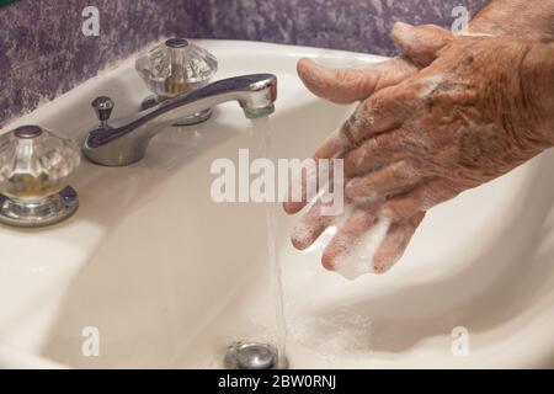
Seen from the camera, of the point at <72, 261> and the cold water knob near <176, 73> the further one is the cold water knob near <176, 73>.
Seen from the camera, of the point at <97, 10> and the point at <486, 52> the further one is the point at <97, 10>.
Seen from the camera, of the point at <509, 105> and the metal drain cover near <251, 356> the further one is the metal drain cover near <251, 356>.
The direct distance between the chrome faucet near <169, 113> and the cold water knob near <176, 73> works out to 9 cm.
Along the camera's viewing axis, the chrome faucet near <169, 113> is 93 cm out.
